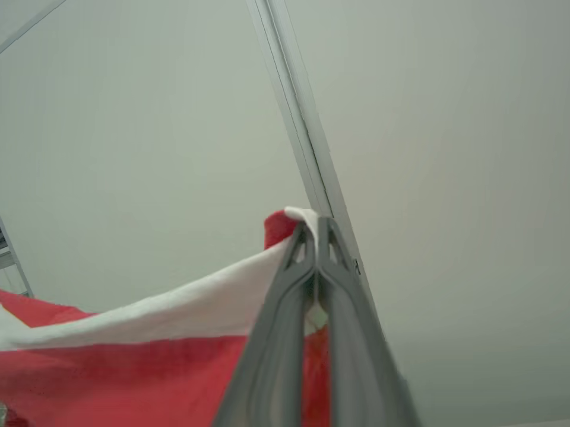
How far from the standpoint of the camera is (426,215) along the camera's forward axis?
0.524 m

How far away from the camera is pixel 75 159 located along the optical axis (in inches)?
31.96

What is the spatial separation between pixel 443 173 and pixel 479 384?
1.426 feet

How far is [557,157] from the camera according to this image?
0.421 m

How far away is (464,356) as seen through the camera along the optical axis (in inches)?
21.20

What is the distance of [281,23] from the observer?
56.9 centimetres

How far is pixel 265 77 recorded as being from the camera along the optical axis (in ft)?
1.957

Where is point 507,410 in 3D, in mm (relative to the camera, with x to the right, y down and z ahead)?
(447, 401, 521)

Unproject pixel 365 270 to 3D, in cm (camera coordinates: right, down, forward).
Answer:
(16.8, 11.9, 59.1)

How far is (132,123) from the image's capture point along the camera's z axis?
28.86 inches

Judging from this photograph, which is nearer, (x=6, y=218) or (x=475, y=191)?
(x=475, y=191)

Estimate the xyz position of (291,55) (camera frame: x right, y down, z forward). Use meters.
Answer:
(0.014, -0.317, 0.574)

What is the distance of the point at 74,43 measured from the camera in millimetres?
752

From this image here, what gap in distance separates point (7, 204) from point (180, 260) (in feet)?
2.028

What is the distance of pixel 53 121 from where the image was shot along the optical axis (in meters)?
0.815

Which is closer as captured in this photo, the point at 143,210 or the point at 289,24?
the point at 289,24

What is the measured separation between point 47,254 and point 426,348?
1057 millimetres

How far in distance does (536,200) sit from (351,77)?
15.69 inches

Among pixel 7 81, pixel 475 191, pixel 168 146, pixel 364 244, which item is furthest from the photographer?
pixel 7 81

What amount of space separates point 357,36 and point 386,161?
239mm

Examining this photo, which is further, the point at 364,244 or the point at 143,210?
the point at 143,210

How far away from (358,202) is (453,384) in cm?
42.8

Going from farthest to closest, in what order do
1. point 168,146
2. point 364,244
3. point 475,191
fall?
1. point 168,146
2. point 364,244
3. point 475,191
